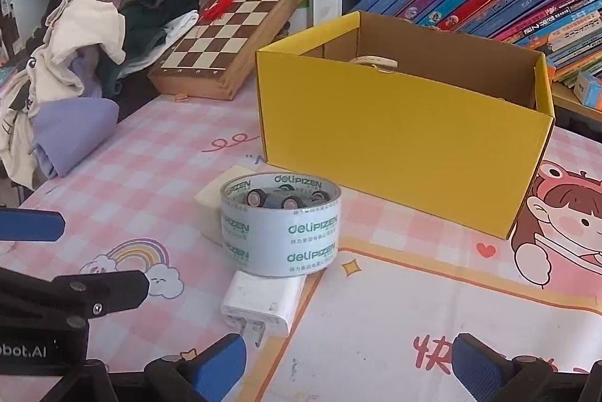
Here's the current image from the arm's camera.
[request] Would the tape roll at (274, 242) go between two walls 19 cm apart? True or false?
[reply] True
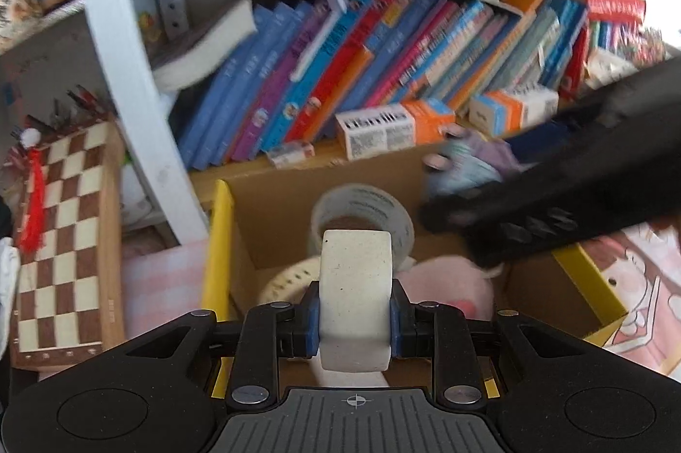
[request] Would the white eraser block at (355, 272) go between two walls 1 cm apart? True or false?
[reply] False
